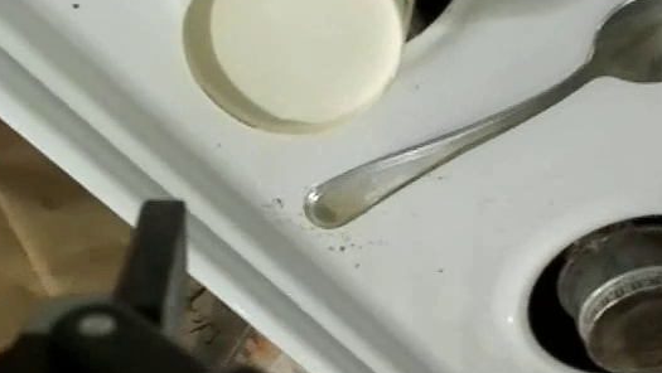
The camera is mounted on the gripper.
1. Measured from the camera, is the spot at (18, 112) farther than the burner @ (622, 299)?
nope
2. Need depth of the spot at (473, 195) from the camera.
roughly 39.4 cm
3. Report the depth value at the spoon @ (505, 116).
roughly 36.7 cm
